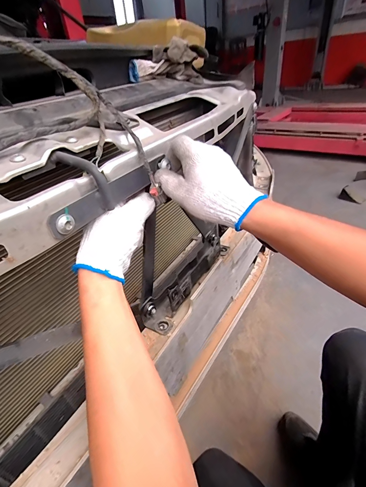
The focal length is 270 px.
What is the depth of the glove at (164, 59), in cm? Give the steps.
Edges: (131, 60), (203, 59)
Physical size ≈ 15.2 cm
Size in pixels = √((203 − 131)² + (60 − 59)²) = 72 px
Depth = focal length × physical size / size in pixels = 270 × 15.2 / 72 = 57.0 cm
